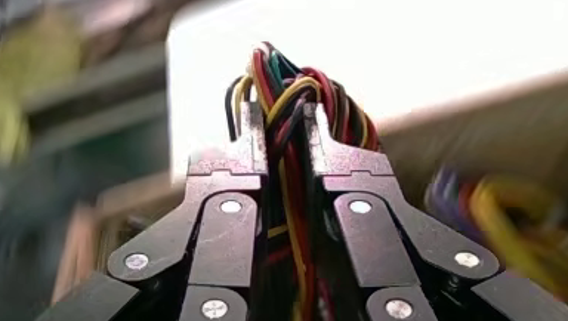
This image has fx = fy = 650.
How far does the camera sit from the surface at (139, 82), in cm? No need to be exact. 140 cm
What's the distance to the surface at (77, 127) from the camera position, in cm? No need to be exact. 143 cm
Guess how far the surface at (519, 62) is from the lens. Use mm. 709 mm
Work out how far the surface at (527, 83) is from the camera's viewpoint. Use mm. 263 mm
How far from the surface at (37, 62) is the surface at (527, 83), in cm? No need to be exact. 136 cm
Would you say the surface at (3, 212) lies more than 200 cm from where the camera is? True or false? false
